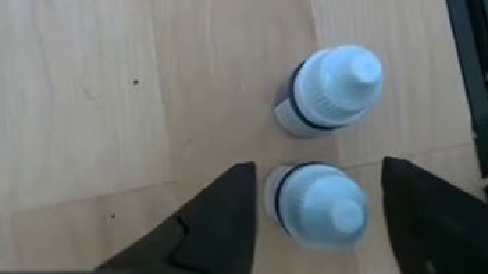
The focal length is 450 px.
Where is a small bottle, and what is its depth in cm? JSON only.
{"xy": [331, 89], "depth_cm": 9.0}
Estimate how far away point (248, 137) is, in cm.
12.7
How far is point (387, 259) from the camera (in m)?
0.128
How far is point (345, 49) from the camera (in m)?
0.089
